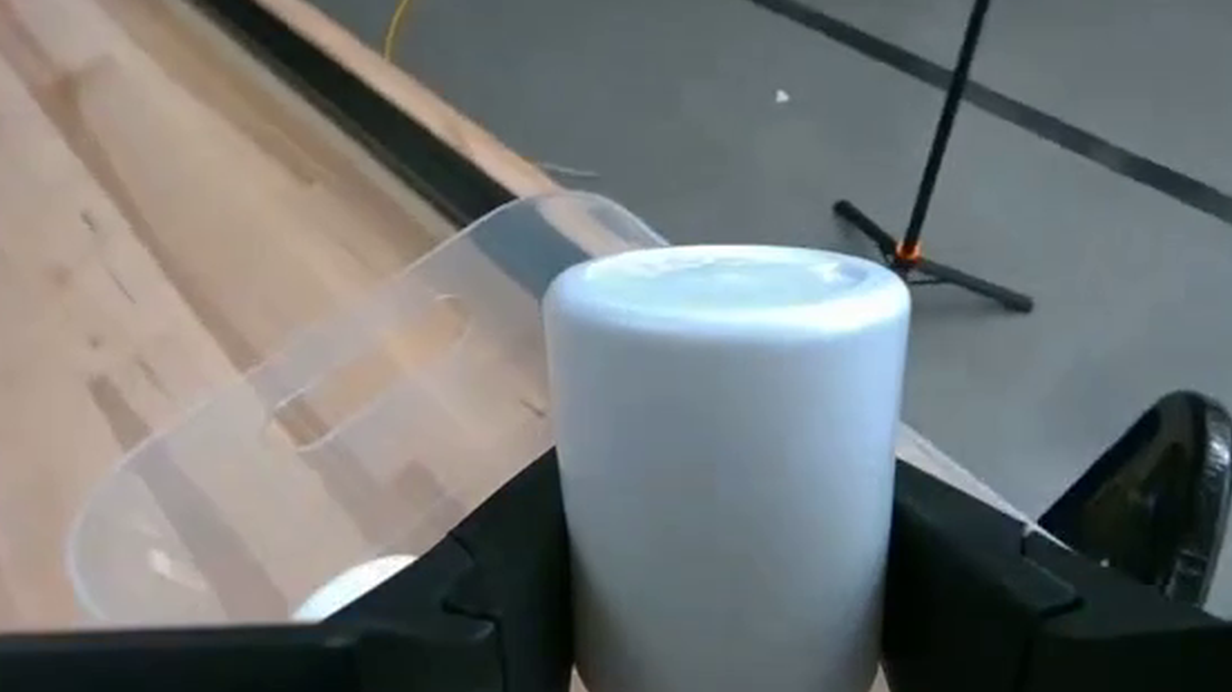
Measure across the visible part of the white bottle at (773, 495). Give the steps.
Physical size ~ 3.6 cm
Edge pixels: (565, 495), (891, 495)
Size in pixels = 891 - 565 = 326 px
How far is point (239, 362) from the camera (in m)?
0.259
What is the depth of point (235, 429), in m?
0.243
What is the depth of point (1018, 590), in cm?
6.3
